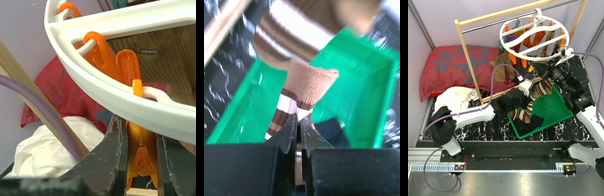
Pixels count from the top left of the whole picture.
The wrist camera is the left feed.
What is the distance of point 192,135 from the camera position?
0.329 feet

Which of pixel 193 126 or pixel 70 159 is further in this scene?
pixel 70 159

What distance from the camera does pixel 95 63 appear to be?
0.535 ft

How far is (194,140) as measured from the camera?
0.333 ft

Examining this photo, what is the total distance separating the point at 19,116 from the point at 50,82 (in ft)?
0.49

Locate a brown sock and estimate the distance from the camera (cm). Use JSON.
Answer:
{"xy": [181, 63], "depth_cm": 35.9}

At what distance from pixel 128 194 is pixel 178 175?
1.760 ft

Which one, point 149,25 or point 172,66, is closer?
point 149,25

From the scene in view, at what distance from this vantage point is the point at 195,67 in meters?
0.37

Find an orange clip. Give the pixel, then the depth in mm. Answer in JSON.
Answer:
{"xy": [138, 156], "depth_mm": 130}

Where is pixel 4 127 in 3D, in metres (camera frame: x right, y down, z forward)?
(-0.252, 0.080, 0.895)

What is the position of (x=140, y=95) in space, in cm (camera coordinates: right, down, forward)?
(1.6, -0.1, 11.6)

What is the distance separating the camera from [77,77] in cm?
14.1

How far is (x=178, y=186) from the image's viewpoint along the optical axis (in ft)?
0.23

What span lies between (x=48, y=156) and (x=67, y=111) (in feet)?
0.52

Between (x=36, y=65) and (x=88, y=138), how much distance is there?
1.079ft

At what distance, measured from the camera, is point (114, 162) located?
0.09 m

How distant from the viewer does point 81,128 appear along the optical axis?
68.9 cm

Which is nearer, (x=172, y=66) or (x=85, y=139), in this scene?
(x=172, y=66)
